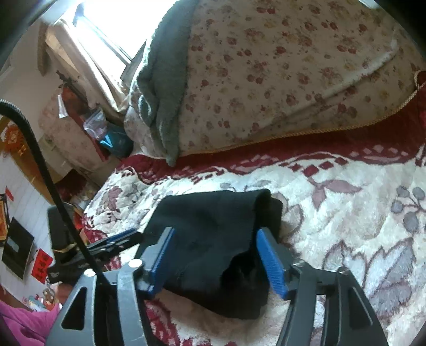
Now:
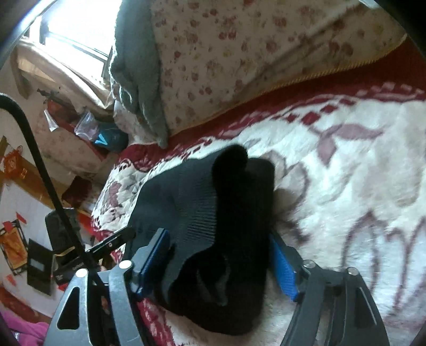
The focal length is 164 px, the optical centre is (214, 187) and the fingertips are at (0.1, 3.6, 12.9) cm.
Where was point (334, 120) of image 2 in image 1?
[328, 176]
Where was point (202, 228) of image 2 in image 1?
[237, 242]
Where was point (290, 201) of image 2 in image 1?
[289, 230]
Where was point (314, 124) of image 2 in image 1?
[312, 177]
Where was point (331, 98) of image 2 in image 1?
[329, 155]
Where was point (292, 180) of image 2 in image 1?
[292, 216]
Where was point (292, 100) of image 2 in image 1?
[298, 151]
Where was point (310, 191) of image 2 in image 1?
[303, 225]
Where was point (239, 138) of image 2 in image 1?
[251, 176]
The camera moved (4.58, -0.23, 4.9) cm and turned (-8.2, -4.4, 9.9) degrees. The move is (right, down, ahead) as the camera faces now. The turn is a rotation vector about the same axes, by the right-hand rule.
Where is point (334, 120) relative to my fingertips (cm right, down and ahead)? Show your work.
Match in image 1: (328, 176)
Lens distortion: too large to triangulate
Depth by eye: about 12.9 cm
Right of the camera: about 12.8 cm
Down from the camera: about -7.2 cm
Offset = (right, down, depth) - fingertips = (12.8, -7.2, 12.9) - (0.1, 3.6, 12.9) = (12.7, -10.8, 0.0) cm
Would the fingertips close on that exact spot? no
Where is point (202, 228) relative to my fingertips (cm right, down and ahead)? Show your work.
Match in image 1: (237, 242)
Lens distortion: small
Corrected for the turn = (237, 242) rotated by (8.2, 4.4, -9.9) degrees = (256, 212)
Shift in x = 256 - 202 = 54 px
Pixels from centre = 256 - 214 = 42 px
Depth = (focal length * move right - pixels from centre * move ahead) / shift = (164 * 4.58 - 42 * 4.9) / 54 = (751.12 - 205.8) / 54 = 545.32 / 54 = 10.1 cm
Right of the camera = (x - centre x) * depth / focal length = (202 - 214) * 10.1 / 164 = -0.7 cm
Down from the camera = (y - centre y) * depth / focal length = (228 - 187) * 10.1 / 164 = 2.5 cm
Offset = (right, down, depth) - fingertips = (-0.7, 2.5, 10.1) - (0.1, 3.6, 12.9) = (-0.8, -1.1, -2.8) cm
Would the fingertips close on that exact spot? maybe
